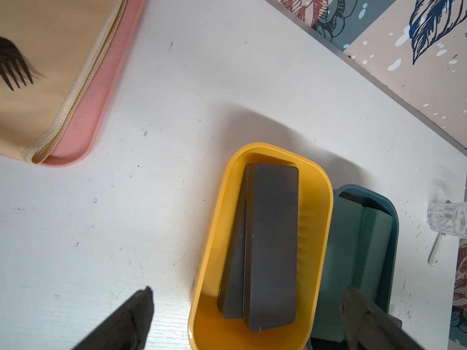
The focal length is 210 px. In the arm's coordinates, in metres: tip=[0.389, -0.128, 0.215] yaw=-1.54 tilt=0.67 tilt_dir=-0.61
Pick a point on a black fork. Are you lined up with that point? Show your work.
Black fork: at (3, 54)
Where the gripper would land if it went straight down: (182, 229)
Offset right in the picture ≈ -0.175 m
Offset up in the picture ≈ 0.174 m
Picture right, in the arm's axes = (cos(yaw), sin(yaw)) = (cos(-1.54), sin(-1.54)) = (0.031, -1.000)
Picture up, in the arm's axes = (-sin(yaw), cos(yaw)) = (1.000, 0.031)
Move = offset right · picture right + offset up · picture up = -0.175 · (0.031, -1.000) + 0.174 · (1.000, 0.031) = (0.169, 0.180) m
Target = tip + move = (0.389, -0.128) + (0.169, 0.180) = (0.558, 0.052) m
Length of the move = √(0.169² + 0.180²) = 0.247 m
Lined up (within 0.02 m)? 0.247 ≥ 0.02, so no
